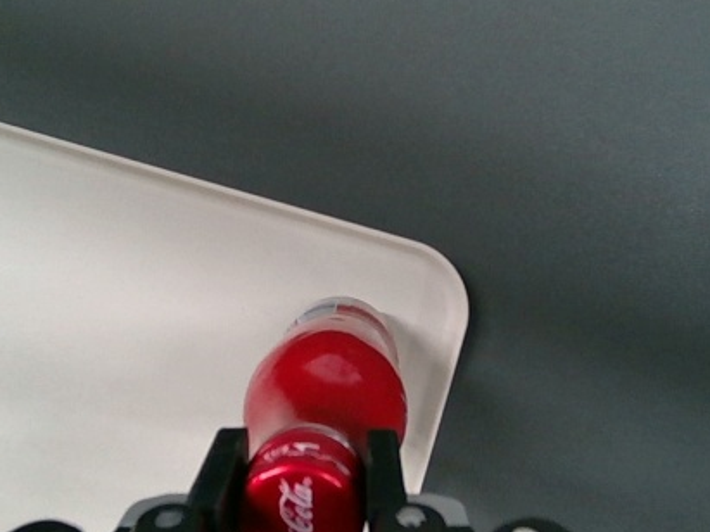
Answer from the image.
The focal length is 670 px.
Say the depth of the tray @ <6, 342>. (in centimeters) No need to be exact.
around 35 cm
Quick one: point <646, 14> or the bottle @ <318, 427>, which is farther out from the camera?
point <646, 14>
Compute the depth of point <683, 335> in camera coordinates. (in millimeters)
around 332 mm
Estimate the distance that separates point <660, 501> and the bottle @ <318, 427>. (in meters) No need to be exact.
around 0.25 m
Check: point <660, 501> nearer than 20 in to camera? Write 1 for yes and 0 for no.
1
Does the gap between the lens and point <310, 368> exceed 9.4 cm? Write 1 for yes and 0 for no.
1
